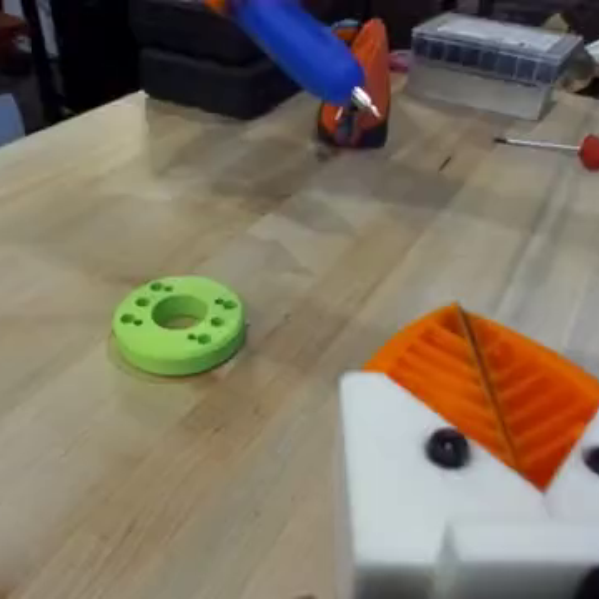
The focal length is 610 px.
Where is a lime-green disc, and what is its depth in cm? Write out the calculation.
Location: (178, 316)
Endpoints: (113, 326), (243, 326)
Size in pixels = 243 - 113 = 130 px
Real size ≈ 8.6 cm
Depth = focal length · real size / size in pixels = 610 · 8.6 / 130 = 40.4 cm
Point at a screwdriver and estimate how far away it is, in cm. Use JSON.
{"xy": [589, 150], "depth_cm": 68.0}
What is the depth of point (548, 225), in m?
0.577
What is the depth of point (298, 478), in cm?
33.9
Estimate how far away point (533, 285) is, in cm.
49.9
